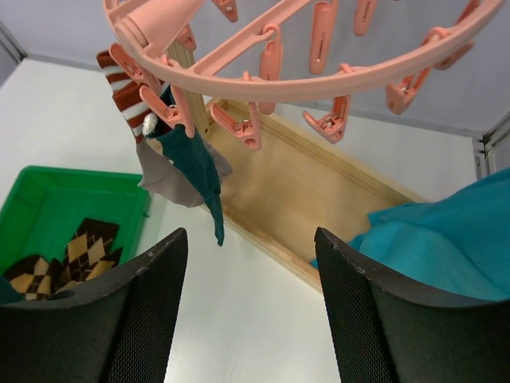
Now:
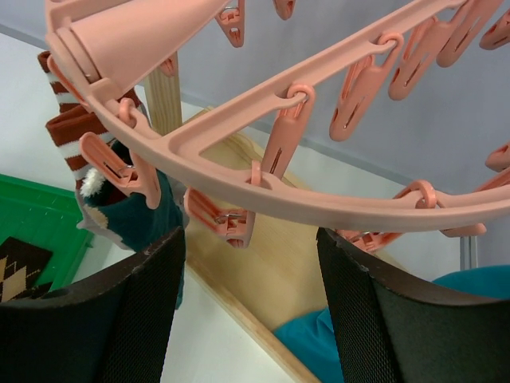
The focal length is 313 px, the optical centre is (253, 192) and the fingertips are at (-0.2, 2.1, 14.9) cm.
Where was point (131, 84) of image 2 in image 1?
[166, 46]
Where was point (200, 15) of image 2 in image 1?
out of view
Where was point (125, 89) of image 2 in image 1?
[163, 50]
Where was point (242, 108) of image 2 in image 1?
[234, 45]
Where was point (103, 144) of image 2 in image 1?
[154, 94]
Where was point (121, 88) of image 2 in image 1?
[160, 49]
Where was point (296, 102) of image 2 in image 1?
[268, 36]
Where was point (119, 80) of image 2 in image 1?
[159, 44]
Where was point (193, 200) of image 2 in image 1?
[218, 114]
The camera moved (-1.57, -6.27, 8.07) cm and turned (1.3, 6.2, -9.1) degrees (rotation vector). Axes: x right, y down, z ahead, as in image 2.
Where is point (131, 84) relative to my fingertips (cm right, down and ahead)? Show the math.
Match in image 1: (166, 46)
Lens distortion: small
With the camera's turn undone = (166, 46) rotated by (-1.3, -6.2, 9.1) degrees = (154, 35)
Shift in y = 35 - 84 = -49 px
Pixels from centre = 35 - 192 = -157 px
Depth = (focal length · move down - pixels from centre · move ahead) / shift = (313 · (-6.27) - (-157) · 8.07) / (-49) = (-1962.51 - (-1266.99)) / (-49) = -695.52 / (-49) = 14.2 cm
Right of the camera = (x - centre x) · depth / focal length = (131 - 253) · 14.2 / 313 = -5.5 cm
Down from the camera = (y - centre y) · depth / focal length = (84 - 192) · 14.2 / 313 = -4.9 cm
Offset = (right, down, depth) - fingertips = (-5.5, -4.9, 14.2) - (-0.2, 2.1, 14.9) = (-5.3, -7.0, -0.7) cm
Between the fingers? no
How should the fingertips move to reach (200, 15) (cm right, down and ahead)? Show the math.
Match in image 1: out of view, so can't triangulate
Estimated depth ≈ 13.6 cm
Right of the camera = (x - centre x) · depth / focal length = (200 - 253) · 13.6 / 313 = -2.3 cm
Down from the camera = (y - centre y) · depth / focal length = (15 - 192) · 13.6 / 313 = -7.7 cm
Offset = (right, down, depth) - fingertips = (-2.3, -7.7, 13.6) - (-0.2, 2.1, 14.9) = (-2.1, -9.8, -1.3) cm
Between the fingers? no
